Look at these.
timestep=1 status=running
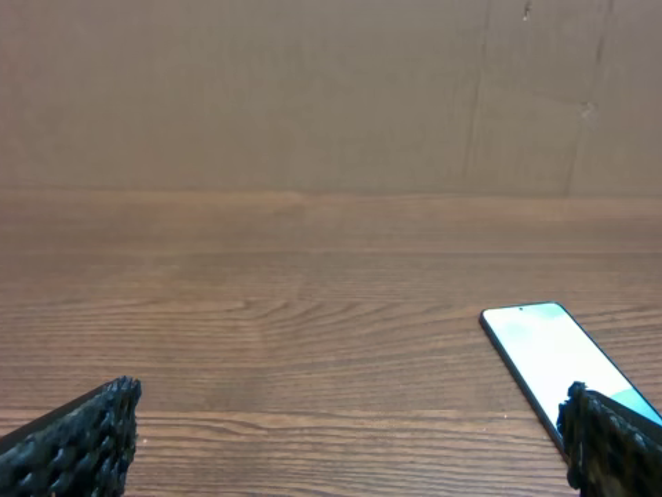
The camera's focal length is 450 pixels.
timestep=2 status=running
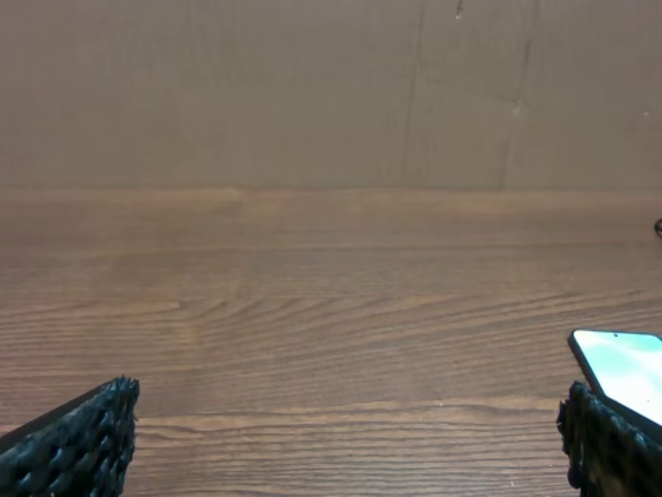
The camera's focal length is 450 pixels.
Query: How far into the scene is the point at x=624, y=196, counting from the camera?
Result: 62.3 cm.
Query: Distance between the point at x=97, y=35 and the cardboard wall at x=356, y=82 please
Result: 29.6 cm.
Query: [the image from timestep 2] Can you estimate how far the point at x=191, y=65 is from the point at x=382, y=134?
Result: 24.6 cm.
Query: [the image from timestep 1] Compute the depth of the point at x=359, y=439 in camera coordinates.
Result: 28.0 cm.
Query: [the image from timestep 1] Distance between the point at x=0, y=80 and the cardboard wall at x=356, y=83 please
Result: 42.7 cm.
